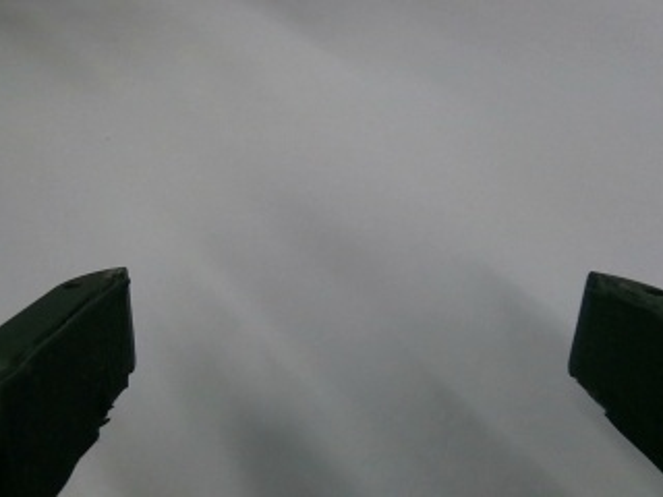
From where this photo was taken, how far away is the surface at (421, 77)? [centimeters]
About 20.1 centimeters.
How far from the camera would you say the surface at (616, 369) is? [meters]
About 0.082 meters.
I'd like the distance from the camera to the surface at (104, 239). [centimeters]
About 15.2 centimeters.
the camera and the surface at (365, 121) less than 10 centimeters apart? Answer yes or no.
No.
